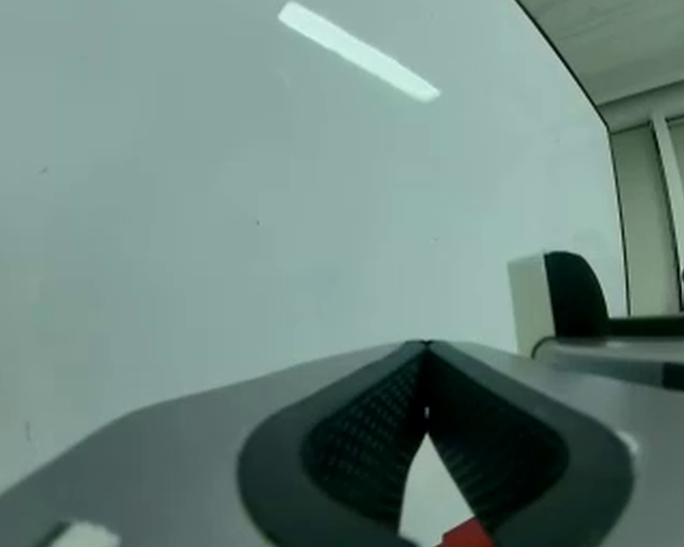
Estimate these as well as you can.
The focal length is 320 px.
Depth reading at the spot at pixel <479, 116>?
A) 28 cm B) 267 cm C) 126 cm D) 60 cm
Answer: A
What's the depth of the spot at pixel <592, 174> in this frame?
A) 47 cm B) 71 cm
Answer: A
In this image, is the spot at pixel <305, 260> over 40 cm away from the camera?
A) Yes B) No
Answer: B
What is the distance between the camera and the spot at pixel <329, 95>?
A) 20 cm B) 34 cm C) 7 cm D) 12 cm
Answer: A
